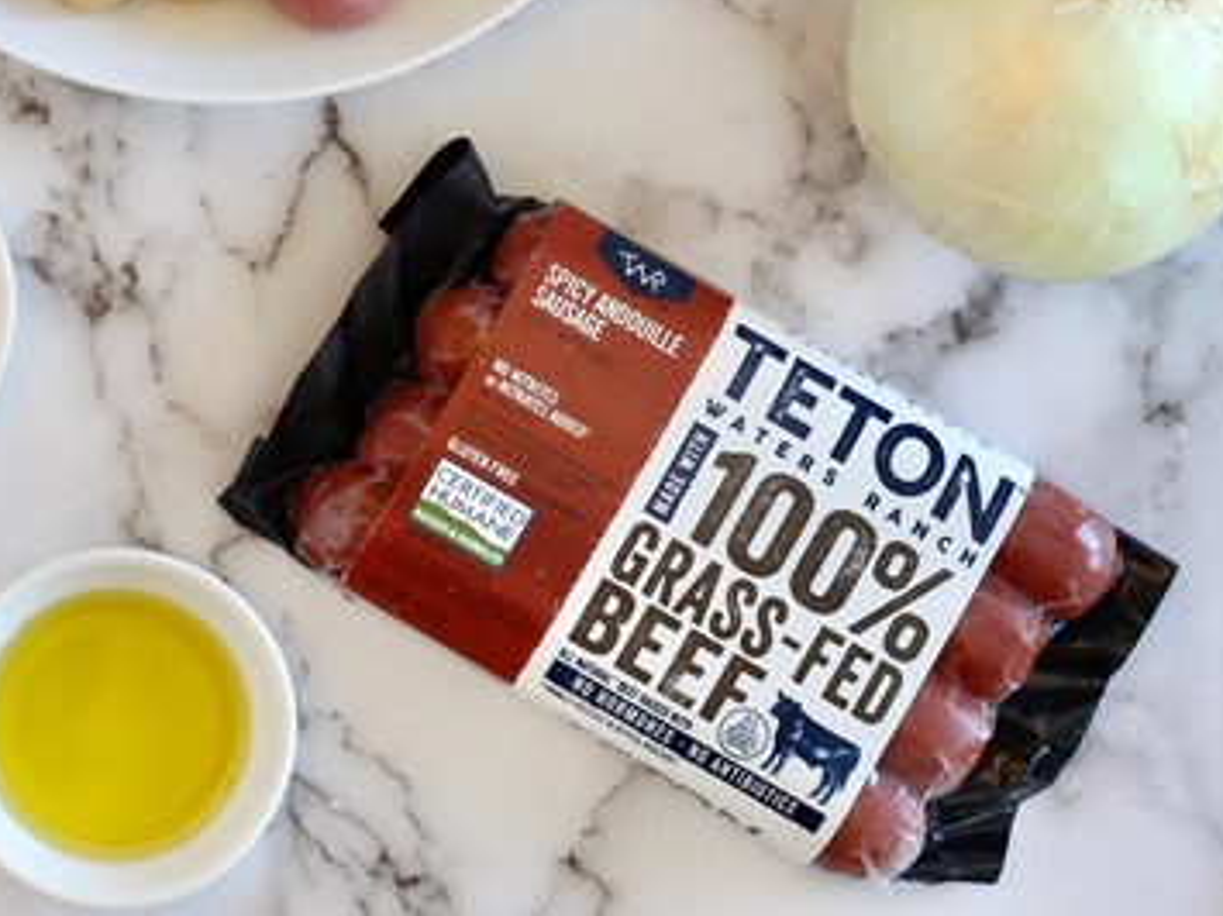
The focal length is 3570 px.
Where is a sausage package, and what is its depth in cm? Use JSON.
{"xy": [697, 535], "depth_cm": 74.5}
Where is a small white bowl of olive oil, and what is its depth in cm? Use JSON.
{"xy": [115, 728], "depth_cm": 76.2}
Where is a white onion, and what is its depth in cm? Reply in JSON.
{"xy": [1059, 70], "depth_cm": 71.9}
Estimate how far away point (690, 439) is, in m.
0.744
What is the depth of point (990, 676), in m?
0.749
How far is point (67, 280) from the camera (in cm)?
77.9
